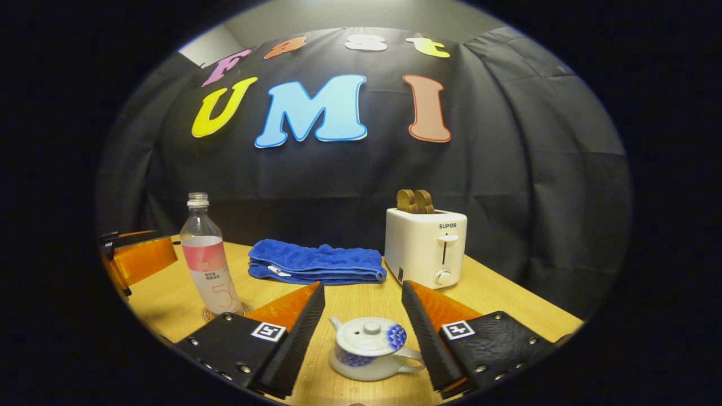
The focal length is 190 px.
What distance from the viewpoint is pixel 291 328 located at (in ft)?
0.242

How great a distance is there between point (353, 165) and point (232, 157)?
406mm

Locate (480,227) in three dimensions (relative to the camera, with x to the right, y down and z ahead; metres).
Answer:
(0.392, 0.073, 0.495)

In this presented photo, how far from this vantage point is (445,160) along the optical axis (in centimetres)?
51.7

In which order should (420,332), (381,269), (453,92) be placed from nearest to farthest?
(420,332)
(381,269)
(453,92)

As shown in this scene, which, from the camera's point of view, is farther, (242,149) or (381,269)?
(242,149)

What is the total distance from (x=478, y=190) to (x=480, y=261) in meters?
0.271

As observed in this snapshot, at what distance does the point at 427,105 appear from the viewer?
1.659ft

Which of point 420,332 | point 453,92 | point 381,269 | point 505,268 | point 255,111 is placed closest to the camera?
point 420,332

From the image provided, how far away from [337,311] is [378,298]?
80 mm

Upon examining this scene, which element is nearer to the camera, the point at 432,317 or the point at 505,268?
the point at 432,317

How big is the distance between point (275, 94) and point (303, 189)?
1.351 feet

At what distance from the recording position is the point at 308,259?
1.257ft

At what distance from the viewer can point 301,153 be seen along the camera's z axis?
0.469 m

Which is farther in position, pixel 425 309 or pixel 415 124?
pixel 415 124

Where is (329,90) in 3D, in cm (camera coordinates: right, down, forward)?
(-10.4, -43.6, 46.8)

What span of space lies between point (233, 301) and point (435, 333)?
0.232 metres

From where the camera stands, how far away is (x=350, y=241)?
50.1 centimetres

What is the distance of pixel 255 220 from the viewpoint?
1.609 ft

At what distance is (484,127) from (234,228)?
0.978 meters

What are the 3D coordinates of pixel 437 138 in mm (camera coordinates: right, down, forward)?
(250, -255, 514)

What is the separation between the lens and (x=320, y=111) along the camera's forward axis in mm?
465

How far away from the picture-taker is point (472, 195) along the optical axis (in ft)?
1.685
